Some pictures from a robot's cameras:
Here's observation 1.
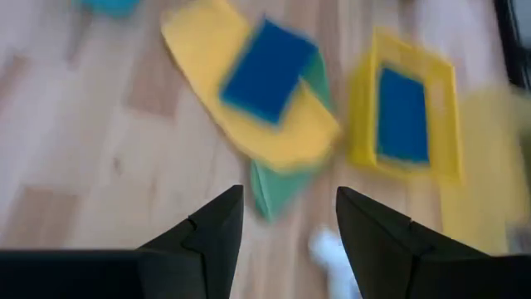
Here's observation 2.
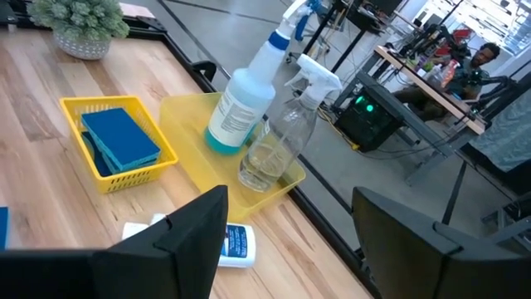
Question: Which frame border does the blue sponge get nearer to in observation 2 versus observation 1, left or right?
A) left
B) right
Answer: A

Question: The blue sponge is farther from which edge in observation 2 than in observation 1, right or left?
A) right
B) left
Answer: A

